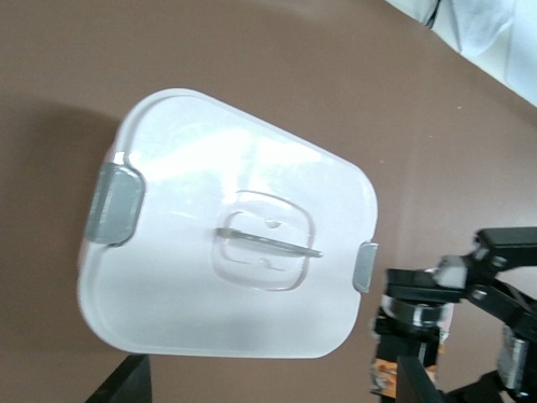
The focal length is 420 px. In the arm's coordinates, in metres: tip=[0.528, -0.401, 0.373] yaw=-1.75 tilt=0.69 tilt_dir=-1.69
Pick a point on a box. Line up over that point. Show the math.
Box: at (188, 282)
Going straight down, the gripper lands at: (111, 292)
Offset right in the image ≈ 0.066 m
Offset up in the image ≈ -0.002 m
Image right, in the arm's axes = (cos(yaw), sin(yaw)) = (cos(-1.75), sin(-1.75)) = (-0.178, -0.984)
Image up, in the arm's axes = (-sin(yaw), cos(yaw)) = (0.984, -0.178)
Move = offset right × image right + offset up × image up = 0.066 × (-0.178, -0.984) + (-0.002) × (0.984, -0.178) = (-0.014, -0.065) m
New position = tip + move = (0.528, -0.401) + (-0.014, -0.065) = (0.514, -0.466) m
Length of the move = √((-0.014)² + (-0.065)²) = 0.066 m
Lined up before the move (within 0.02 m)? 0.066 ≥ 0.02, so no
